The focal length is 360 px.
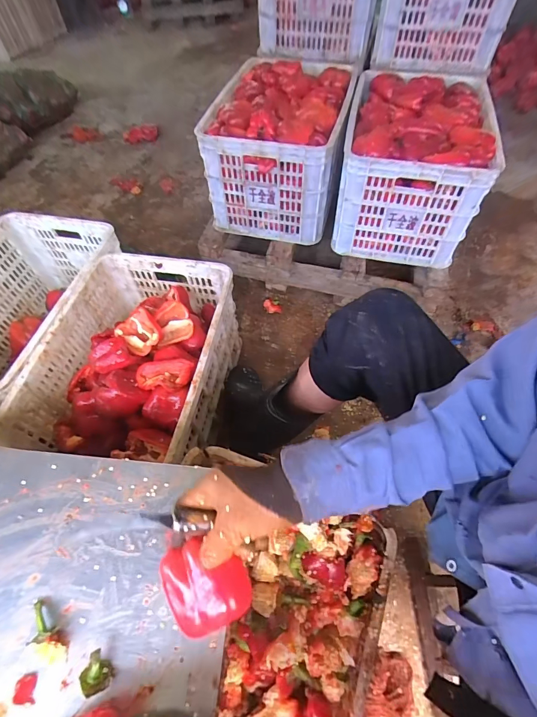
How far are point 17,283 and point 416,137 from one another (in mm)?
1177

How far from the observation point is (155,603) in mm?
414

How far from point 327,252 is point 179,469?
100.8 centimetres

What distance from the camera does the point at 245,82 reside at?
3.569ft

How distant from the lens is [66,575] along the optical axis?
1.415 feet

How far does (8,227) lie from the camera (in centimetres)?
101.0

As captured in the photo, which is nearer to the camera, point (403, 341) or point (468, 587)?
point (468, 587)

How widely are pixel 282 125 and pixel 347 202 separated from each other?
10.23 inches

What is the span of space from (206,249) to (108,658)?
983mm

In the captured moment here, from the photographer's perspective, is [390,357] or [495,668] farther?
[390,357]

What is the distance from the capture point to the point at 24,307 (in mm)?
1098

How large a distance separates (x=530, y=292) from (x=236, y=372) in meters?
0.989

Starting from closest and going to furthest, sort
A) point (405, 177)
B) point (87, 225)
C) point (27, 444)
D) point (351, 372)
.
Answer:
point (351, 372) → point (27, 444) → point (405, 177) → point (87, 225)

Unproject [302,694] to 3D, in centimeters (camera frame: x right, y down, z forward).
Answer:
(4.6, 45.4, 48.1)

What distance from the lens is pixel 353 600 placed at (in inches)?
19.93

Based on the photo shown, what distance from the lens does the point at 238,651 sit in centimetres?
47.5

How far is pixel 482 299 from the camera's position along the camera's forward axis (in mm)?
1189

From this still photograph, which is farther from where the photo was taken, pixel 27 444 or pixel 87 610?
pixel 27 444

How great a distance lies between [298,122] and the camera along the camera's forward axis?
3.106ft

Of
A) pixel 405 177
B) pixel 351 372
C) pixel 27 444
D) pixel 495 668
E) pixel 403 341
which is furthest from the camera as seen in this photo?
pixel 405 177

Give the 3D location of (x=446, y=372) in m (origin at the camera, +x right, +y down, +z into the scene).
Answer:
(0.271, 0.021, 0.540)

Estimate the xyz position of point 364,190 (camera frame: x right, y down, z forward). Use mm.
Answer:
(238, -418, 884)

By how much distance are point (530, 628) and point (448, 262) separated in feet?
3.021
